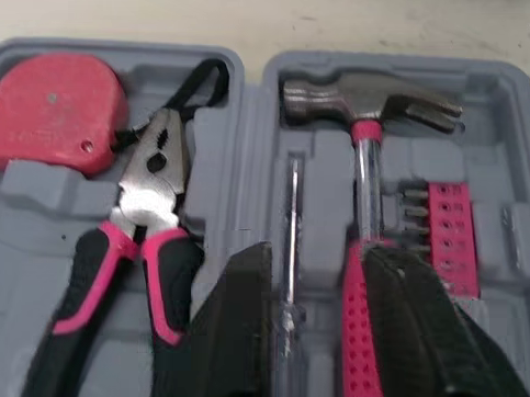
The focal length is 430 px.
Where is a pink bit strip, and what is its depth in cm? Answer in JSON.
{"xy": [121, 246], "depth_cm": 15.8}
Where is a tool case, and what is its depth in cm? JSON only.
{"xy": [4, 229], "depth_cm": 17.5}
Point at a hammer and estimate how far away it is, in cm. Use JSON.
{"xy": [360, 100], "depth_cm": 18.4}
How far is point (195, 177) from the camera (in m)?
0.172
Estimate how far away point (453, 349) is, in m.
0.063
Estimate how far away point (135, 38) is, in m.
0.228
